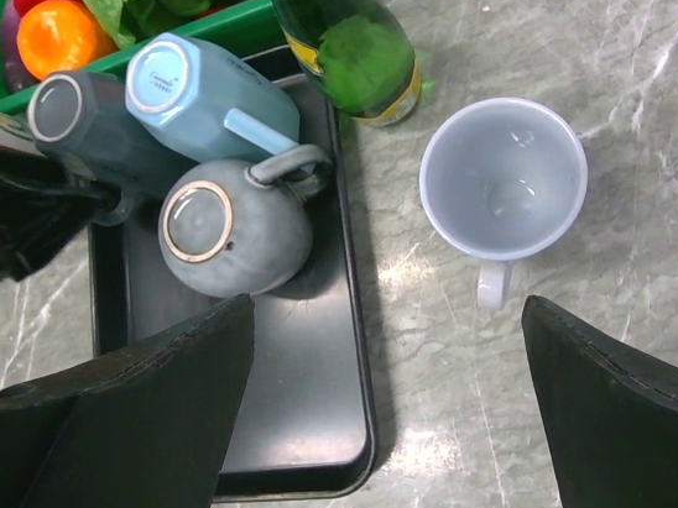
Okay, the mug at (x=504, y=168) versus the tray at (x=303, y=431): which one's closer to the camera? mug
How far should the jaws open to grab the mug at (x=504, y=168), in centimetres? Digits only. 8.5
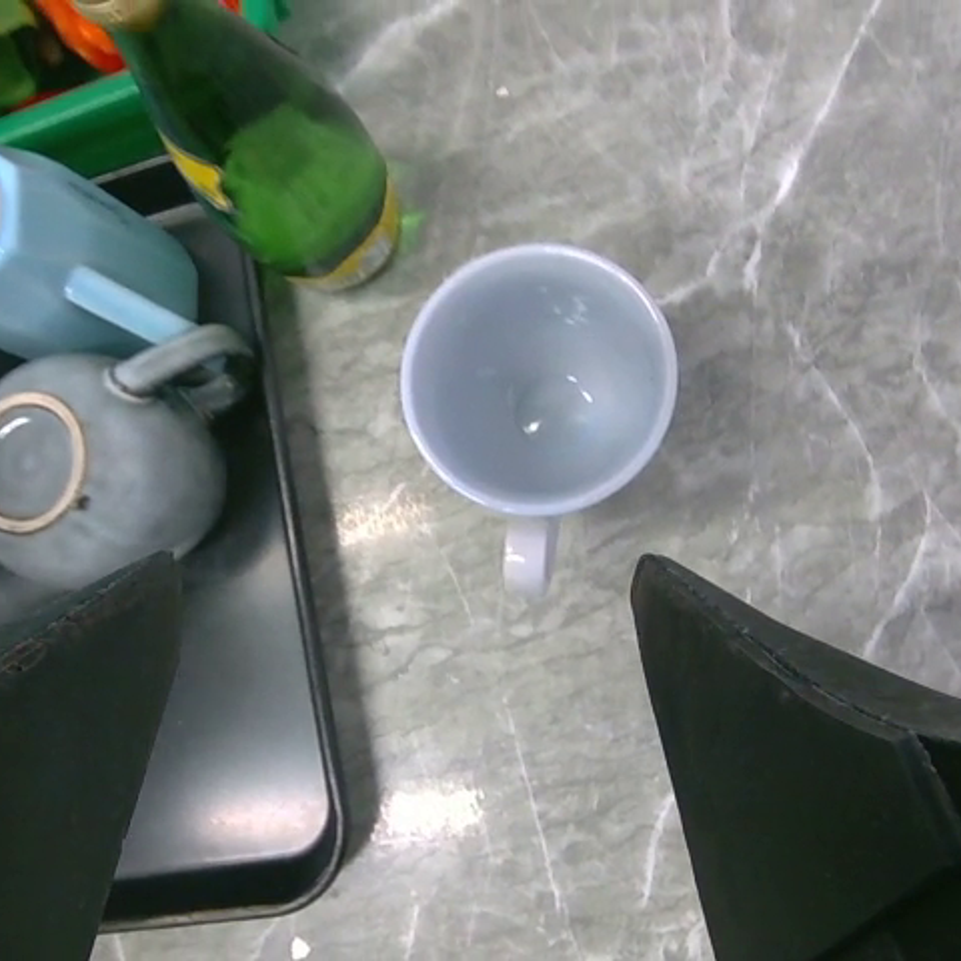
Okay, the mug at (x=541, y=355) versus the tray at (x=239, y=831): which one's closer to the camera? mug
